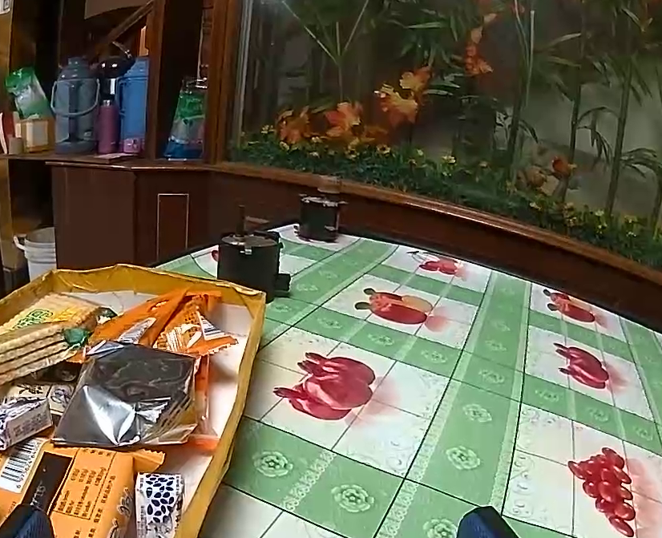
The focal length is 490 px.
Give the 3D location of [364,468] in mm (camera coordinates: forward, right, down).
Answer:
(260, 21, 110)

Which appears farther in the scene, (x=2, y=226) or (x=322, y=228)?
(x=2, y=226)

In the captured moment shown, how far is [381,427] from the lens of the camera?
30.0cm

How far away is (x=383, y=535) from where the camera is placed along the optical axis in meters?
0.213

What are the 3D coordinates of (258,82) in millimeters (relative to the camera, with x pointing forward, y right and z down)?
(1503, -211, -610)

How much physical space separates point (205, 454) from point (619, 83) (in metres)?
1.435

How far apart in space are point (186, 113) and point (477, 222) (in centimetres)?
96.6

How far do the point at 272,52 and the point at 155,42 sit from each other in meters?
0.397

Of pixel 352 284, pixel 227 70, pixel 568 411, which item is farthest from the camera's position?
pixel 227 70

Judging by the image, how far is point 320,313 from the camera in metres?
0.454

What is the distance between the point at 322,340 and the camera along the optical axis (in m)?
0.406

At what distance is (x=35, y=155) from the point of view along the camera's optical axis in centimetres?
159.4

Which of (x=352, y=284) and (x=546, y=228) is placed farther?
(x=546, y=228)

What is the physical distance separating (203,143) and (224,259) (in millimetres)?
1197

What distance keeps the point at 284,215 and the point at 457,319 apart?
3.425 feet

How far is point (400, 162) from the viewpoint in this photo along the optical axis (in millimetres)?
1411

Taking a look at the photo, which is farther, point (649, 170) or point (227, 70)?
point (227, 70)

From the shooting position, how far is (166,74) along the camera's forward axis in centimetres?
151.5

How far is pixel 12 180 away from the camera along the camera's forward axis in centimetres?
174.7

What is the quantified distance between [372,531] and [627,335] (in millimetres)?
512

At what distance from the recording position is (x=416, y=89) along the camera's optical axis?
1.323 meters

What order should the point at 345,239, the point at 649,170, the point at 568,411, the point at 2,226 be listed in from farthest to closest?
the point at 2,226, the point at 649,170, the point at 345,239, the point at 568,411

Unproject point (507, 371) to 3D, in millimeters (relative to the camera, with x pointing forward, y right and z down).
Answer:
(404, 156, 83)
